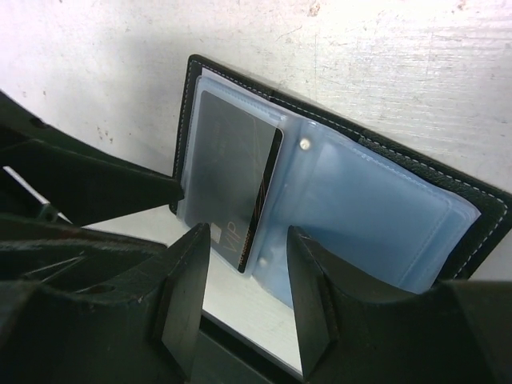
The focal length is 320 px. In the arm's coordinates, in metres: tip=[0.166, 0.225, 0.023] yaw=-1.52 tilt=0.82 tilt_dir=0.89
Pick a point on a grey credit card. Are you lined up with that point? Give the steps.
Grey credit card: at (237, 146)
Spot straight below the gripper: (262, 222)
Error right in the image: about -0.014 m
Error up in the image: about 0.037 m
Image right, in the arm's axes = (cos(yaw), sin(yaw)) = (cos(-1.52), sin(-1.52)) = (0.051, -0.999)
Image up, in the arm's axes = (-sin(yaw), cos(yaw)) = (0.999, 0.051)
Move = error right * image right + error up * image up = -0.014 * (0.051, -0.999) + 0.037 * (0.999, 0.051) = (0.036, 0.016) m
New position = tip + move = (0.166, 0.225) + (0.036, 0.016) = (0.202, 0.241) m
Length of the move = sqrt(0.036^2 + 0.016^2) = 0.039 m
Lined up (within 0.02 m)? 0.039 >= 0.02, so no
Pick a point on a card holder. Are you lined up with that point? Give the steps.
Card holder: at (414, 222)
Spot straight below the gripper: (262, 222)
Error right in the image: about 0.067 m
Error up in the image: about 0.020 m
Image right, in the arm's axes = (cos(yaw), sin(yaw)) = (cos(-1.52), sin(-1.52)) = (0.051, -0.999)
Image up, in the arm's axes = (-sin(yaw), cos(yaw)) = (0.999, 0.051)
Move = error right * image right + error up * image up = 0.067 * (0.051, -0.999) + 0.020 * (0.999, 0.051) = (0.023, -0.066) m
New position = tip + move = (0.166, 0.225) + (0.023, -0.066) = (0.189, 0.159) m
Length of the move = sqrt(0.023^2 + (-0.066)^2) = 0.070 m
Lined up (within 0.02 m)? 0.070 >= 0.02, so no
